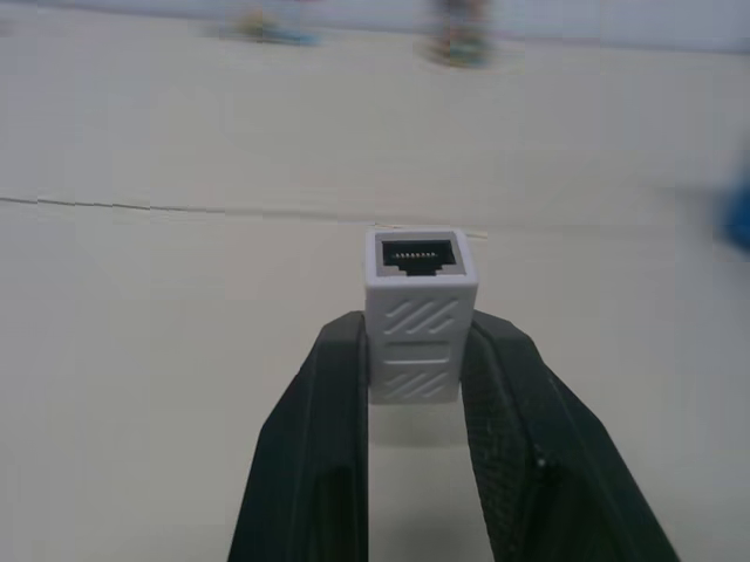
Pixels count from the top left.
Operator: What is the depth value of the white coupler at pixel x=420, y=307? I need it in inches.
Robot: 3.2 in
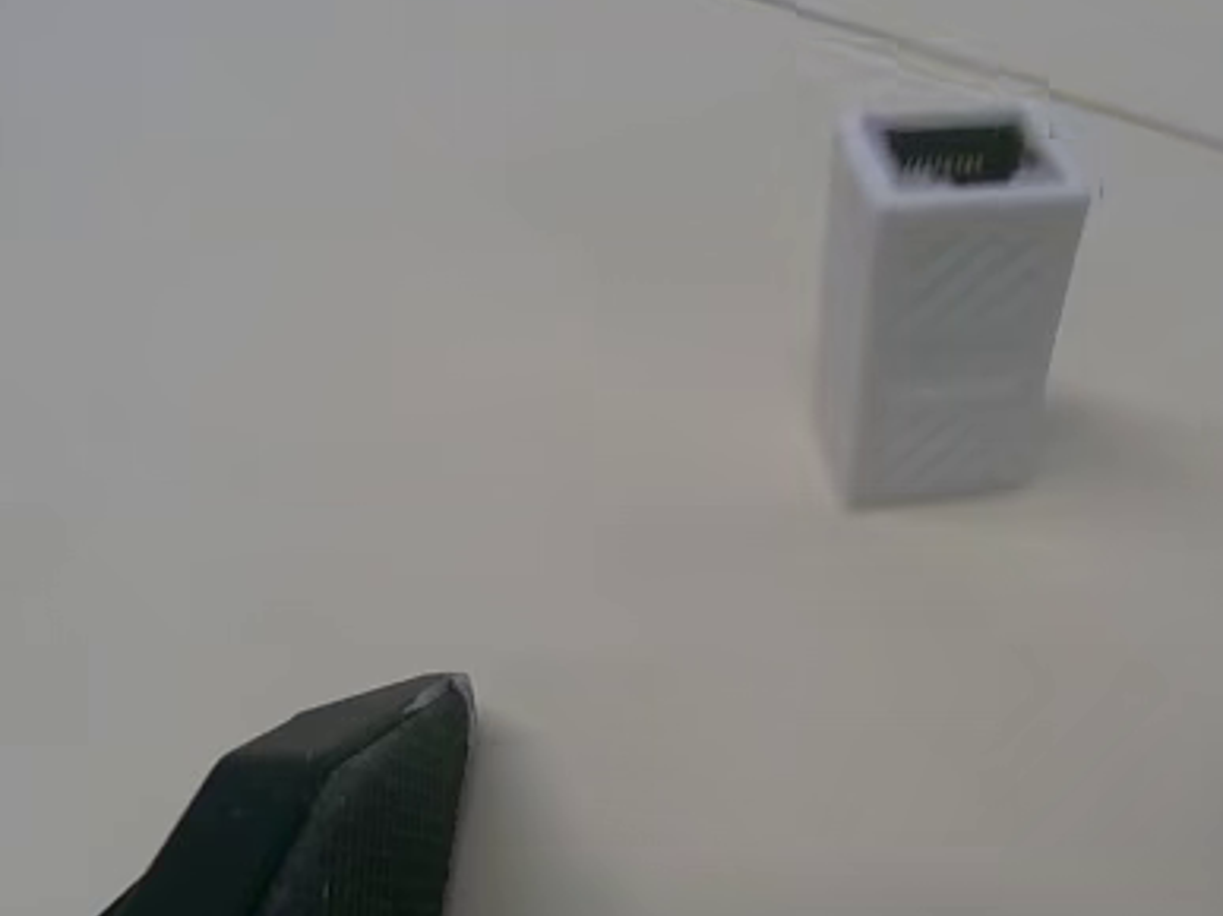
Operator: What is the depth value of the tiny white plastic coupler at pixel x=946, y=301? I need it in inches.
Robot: 4.0 in
